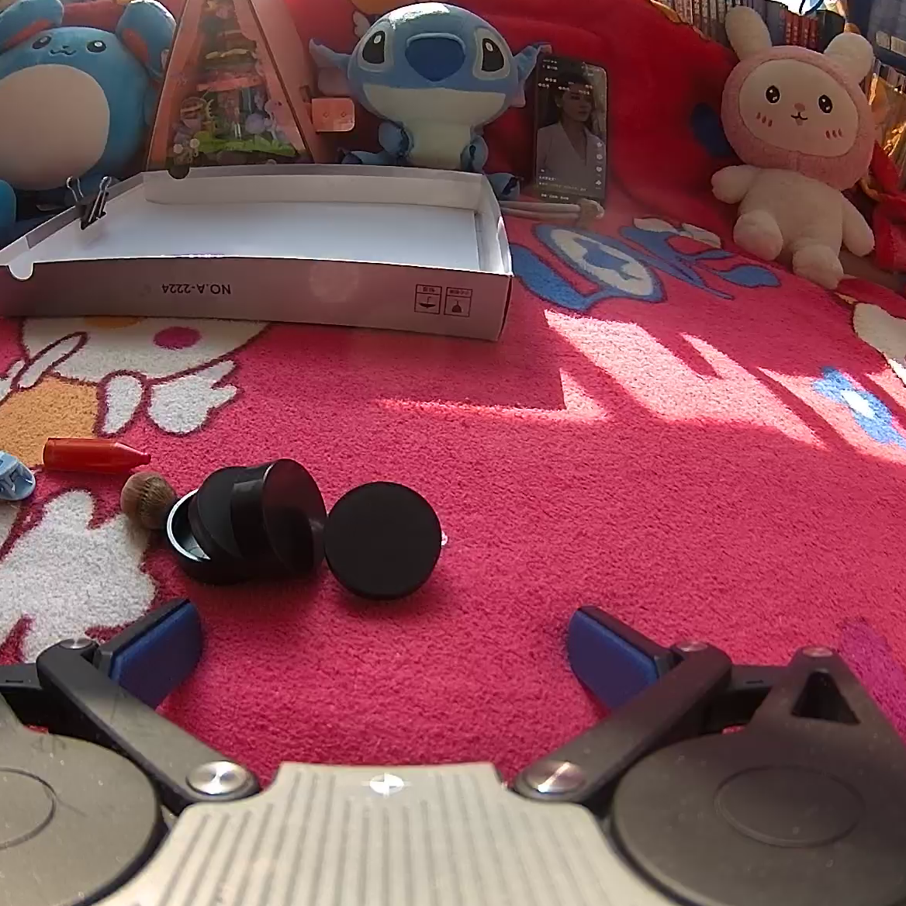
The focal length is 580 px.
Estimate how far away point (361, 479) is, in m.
0.20
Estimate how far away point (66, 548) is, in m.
0.16
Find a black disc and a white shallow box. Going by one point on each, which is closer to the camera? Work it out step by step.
Black disc: at (385, 536), depth ≈ 15.8 cm
White shallow box: at (432, 274), depth ≈ 25.1 cm
Depths: 15.8 < 25.1
Closer: black disc
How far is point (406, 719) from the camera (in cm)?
13.2
